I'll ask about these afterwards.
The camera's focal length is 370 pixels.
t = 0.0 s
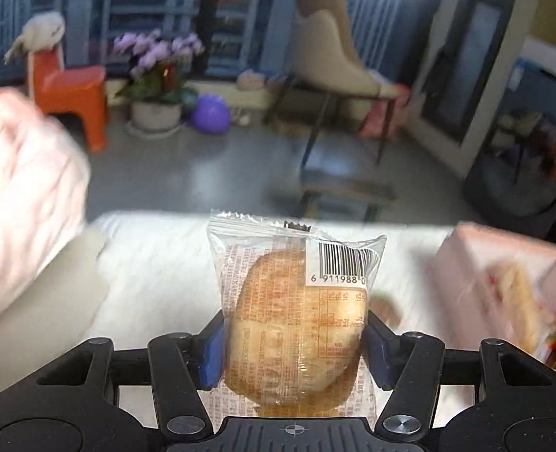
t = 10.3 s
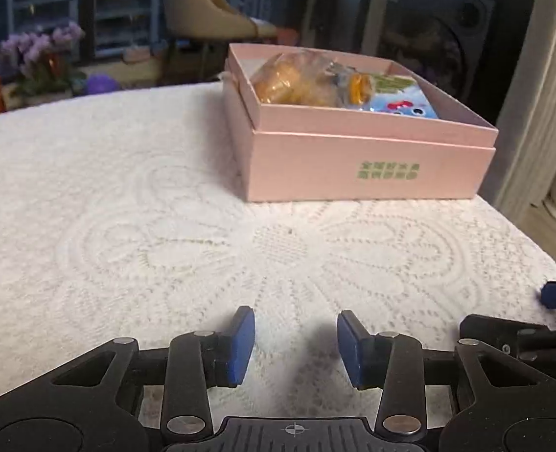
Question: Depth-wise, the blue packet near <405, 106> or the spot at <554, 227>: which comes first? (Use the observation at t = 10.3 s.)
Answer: blue packet near <405, 106>

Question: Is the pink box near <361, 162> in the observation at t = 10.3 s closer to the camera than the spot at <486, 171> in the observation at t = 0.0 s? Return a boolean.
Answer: True

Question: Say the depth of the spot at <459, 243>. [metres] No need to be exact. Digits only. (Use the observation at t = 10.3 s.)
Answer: 0.2

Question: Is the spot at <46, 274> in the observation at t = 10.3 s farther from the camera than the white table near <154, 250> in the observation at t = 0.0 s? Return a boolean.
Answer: False

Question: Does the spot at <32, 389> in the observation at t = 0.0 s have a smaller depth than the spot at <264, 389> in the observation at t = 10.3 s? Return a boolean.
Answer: True

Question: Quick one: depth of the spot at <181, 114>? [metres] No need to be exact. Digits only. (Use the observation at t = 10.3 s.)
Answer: 0.3

